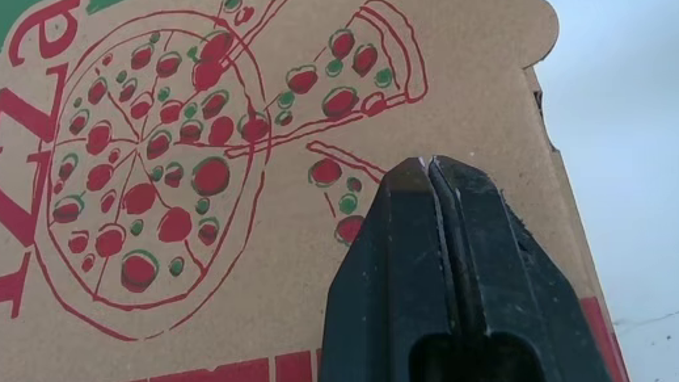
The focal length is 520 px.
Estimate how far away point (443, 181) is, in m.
0.08
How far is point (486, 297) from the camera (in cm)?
6.1
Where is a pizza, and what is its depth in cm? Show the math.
Location: (150, 206)
Edges: (121, 336), (188, 12)
Size in the image = sqrt((188 - 121)^2 + (336 - 12)^2) = 331 px
Physical size: about 9.0 cm
Distance from the camera = focal length * physical size / size in the image = 520 * 9.0 / 331 = 14.1 cm
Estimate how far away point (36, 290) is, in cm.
13.0
